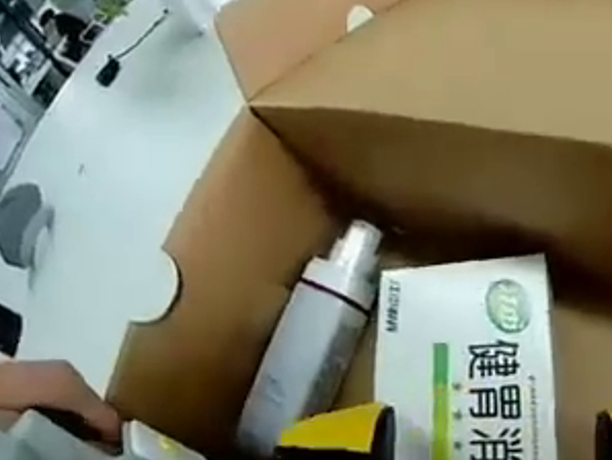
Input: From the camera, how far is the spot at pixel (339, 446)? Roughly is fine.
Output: 3 in or so.
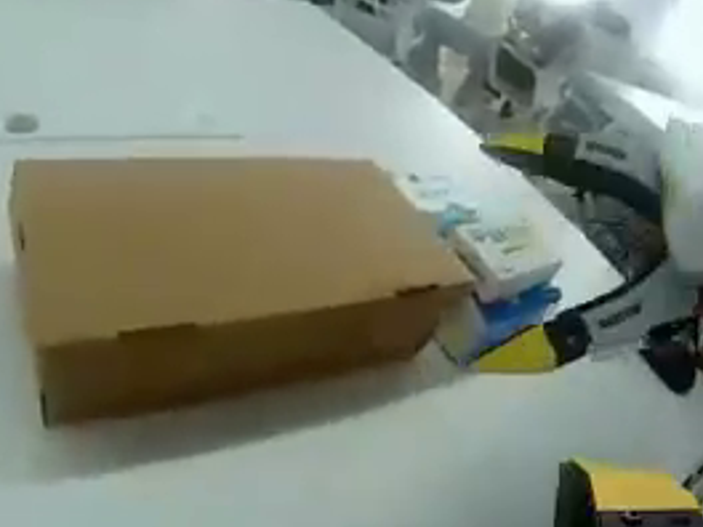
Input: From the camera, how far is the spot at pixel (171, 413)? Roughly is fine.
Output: 13 in or so.
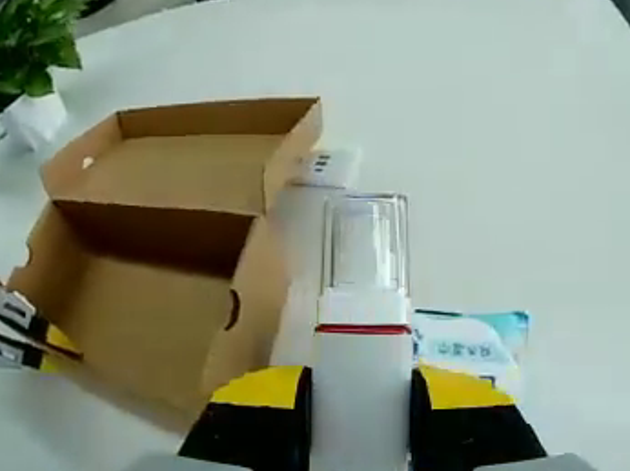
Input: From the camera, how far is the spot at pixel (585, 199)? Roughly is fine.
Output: 13 in or so.
